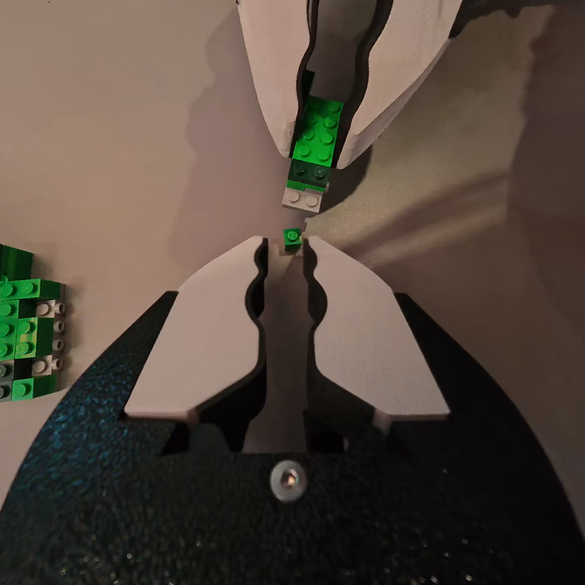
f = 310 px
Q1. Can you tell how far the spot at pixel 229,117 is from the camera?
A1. 6.4 inches

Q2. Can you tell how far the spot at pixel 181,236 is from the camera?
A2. 6.0 inches

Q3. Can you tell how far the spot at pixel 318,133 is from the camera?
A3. 4.9 inches

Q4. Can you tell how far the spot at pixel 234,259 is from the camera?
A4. 4.3 inches

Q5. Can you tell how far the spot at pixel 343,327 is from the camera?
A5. 3.3 inches

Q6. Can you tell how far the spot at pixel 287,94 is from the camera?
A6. 4.3 inches

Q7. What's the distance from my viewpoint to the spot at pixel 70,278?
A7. 5.8 inches

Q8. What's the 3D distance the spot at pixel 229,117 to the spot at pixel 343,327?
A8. 5.4 inches

